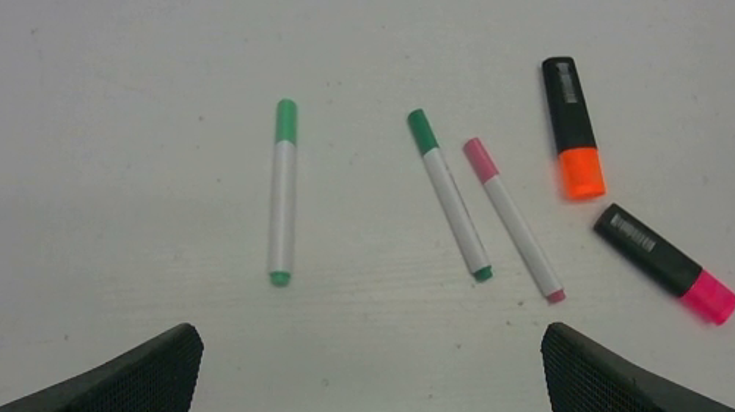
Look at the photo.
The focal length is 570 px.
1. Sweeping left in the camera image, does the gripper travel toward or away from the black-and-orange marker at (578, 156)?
away from
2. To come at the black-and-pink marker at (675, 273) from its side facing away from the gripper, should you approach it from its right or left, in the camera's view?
right
